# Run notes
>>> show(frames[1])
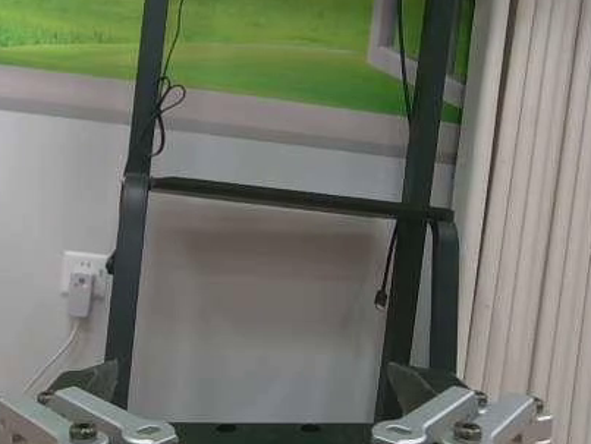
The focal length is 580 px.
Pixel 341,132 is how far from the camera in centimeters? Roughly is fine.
120 centimetres
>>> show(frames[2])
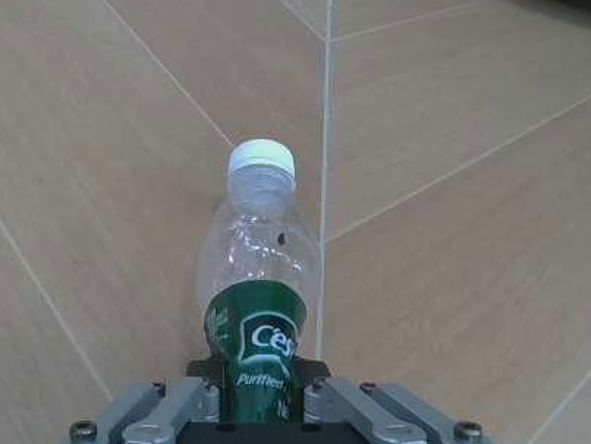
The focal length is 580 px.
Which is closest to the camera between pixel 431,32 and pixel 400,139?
pixel 400,139
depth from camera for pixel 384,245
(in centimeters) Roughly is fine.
34 centimetres
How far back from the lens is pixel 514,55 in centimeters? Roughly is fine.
54 centimetres
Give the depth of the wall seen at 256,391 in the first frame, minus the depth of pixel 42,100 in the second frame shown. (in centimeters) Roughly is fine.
87 centimetres
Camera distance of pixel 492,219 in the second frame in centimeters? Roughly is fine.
39 centimetres
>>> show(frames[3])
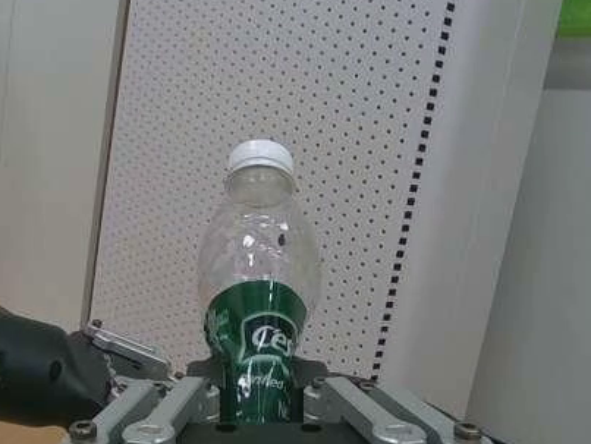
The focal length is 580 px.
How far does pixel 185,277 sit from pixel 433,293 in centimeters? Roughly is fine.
36 centimetres
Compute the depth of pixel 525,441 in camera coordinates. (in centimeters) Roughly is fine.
104 centimetres
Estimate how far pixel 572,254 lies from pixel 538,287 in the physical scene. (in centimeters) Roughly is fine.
8 centimetres
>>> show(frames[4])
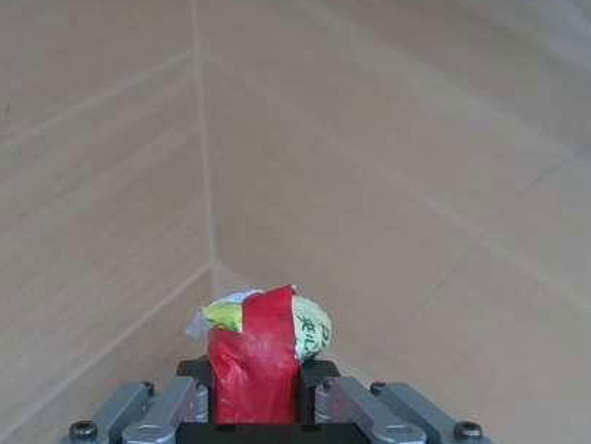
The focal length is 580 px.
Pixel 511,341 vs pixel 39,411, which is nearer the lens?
pixel 39,411
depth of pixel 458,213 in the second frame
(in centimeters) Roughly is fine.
38 centimetres
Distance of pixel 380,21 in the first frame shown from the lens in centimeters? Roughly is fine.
121 centimetres
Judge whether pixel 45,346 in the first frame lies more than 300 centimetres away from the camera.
no
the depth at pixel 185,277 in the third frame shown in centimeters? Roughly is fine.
84 centimetres
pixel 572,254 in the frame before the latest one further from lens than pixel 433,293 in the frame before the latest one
yes
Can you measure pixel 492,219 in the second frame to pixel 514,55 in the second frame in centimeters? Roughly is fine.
22 centimetres
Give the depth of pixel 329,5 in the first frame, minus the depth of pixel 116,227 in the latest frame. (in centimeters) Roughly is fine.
89 centimetres
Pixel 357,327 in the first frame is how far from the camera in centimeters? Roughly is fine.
123 centimetres
